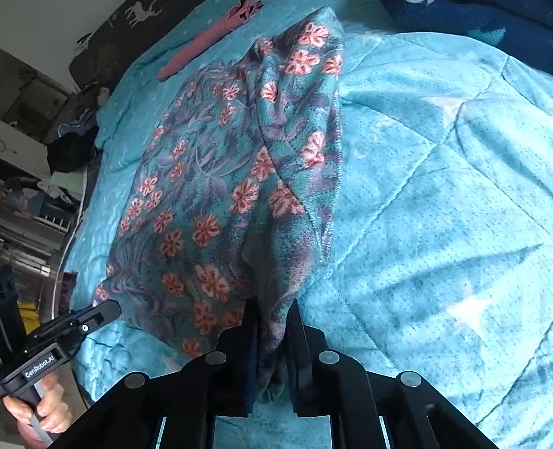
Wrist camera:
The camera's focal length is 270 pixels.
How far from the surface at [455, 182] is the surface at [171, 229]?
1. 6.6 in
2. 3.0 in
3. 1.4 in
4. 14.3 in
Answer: 1.
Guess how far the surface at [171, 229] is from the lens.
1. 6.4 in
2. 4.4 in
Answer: 1.
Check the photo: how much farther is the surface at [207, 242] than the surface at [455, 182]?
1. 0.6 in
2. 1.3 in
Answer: 2.
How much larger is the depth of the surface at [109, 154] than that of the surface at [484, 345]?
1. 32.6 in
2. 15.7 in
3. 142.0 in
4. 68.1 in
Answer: 1.
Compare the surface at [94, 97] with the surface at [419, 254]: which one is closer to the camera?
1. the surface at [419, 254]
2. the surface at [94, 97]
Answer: 1.
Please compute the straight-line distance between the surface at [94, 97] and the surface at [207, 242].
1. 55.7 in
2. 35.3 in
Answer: 1.
